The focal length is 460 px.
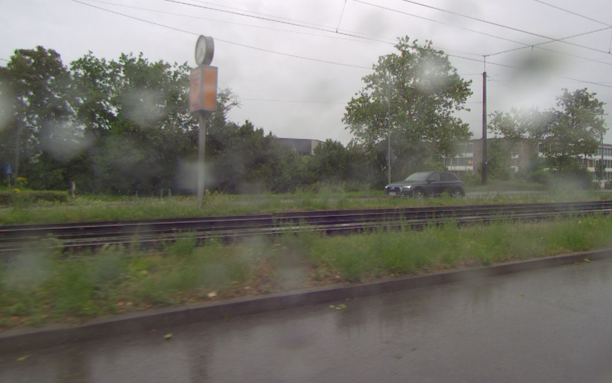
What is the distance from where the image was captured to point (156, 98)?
38238mm

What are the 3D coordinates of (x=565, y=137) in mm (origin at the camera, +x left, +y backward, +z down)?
(-30036, -53965, -6057)

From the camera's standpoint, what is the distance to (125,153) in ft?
114

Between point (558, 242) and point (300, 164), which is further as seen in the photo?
point (300, 164)

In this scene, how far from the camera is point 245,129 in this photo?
37.7 m

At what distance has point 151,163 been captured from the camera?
36.7 meters

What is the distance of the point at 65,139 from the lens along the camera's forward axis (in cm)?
3680

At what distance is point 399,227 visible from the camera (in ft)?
23.9

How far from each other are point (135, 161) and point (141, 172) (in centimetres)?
130

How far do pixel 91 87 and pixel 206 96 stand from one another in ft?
92.4

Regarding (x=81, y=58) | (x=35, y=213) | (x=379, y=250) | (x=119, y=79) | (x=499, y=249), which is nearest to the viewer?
(x=379, y=250)

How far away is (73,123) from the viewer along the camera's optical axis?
41045mm

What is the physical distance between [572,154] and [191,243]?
58.6m

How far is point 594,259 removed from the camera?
821 cm

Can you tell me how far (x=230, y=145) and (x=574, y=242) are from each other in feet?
103

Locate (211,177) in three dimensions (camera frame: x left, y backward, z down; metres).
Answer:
(7.92, -38.73, -1.10)

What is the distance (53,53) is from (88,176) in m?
10.2

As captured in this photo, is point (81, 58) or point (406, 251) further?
point (81, 58)

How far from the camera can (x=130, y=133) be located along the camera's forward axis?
40238 mm

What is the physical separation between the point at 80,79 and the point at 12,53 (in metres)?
7.09

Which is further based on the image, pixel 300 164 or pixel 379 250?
pixel 300 164

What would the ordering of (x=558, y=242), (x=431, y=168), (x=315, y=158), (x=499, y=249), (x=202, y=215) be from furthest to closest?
(x=431, y=168) > (x=315, y=158) > (x=202, y=215) > (x=558, y=242) > (x=499, y=249)

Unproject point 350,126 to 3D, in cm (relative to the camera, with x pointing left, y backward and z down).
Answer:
(-448, -4633, -629)
